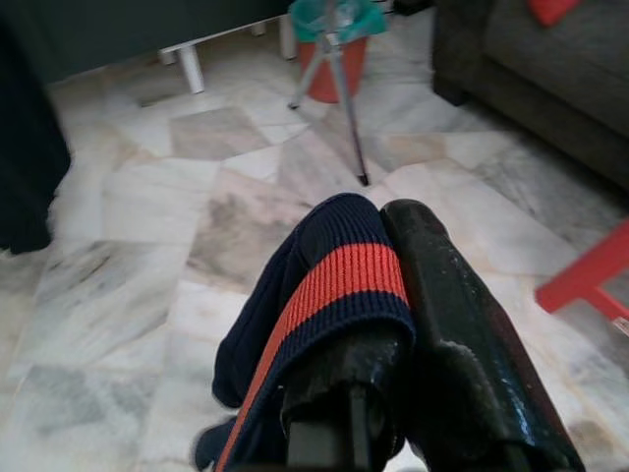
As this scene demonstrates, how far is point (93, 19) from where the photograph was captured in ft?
3.10

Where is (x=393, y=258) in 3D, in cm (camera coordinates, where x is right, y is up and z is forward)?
(1.3, -0.5, 6.7)

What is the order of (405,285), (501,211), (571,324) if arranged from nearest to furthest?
1. (405,285)
2. (571,324)
3. (501,211)

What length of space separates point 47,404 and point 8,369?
0.12m

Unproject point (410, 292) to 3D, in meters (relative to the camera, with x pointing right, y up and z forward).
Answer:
(0.015, -0.010, 0.063)

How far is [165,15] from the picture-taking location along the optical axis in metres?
1.03

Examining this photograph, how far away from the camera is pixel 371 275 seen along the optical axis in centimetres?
6.1

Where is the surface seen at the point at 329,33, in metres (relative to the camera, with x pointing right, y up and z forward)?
(0.029, 0.446, 0.902)

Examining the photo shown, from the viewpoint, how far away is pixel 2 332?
0.81m

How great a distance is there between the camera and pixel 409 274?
0.214 ft

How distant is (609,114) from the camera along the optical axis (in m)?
0.88

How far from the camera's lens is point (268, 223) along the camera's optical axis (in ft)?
3.22

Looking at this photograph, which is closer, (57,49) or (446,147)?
(57,49)

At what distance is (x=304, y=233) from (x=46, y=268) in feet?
3.37

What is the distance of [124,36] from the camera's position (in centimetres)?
101.1

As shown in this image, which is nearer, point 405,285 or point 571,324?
point 405,285

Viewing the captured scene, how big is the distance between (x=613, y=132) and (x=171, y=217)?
104.5 cm

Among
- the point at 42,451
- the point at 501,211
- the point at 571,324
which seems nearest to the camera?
the point at 42,451

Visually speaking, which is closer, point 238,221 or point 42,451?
point 42,451

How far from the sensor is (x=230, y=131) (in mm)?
1203

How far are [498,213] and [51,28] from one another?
114.9 centimetres

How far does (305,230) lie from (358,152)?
37.97 inches

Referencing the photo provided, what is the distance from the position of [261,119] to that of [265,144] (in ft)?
0.39
